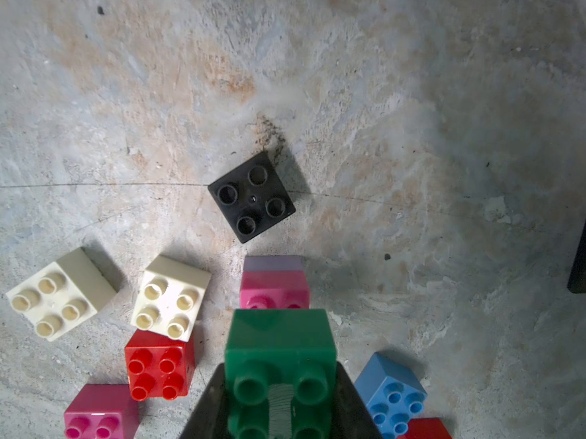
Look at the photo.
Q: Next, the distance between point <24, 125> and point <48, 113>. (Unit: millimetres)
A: approximately 13 mm
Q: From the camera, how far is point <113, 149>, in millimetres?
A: approximately 129 mm
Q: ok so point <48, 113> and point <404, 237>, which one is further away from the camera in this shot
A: point <404, 237>
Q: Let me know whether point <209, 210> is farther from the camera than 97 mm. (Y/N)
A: Y
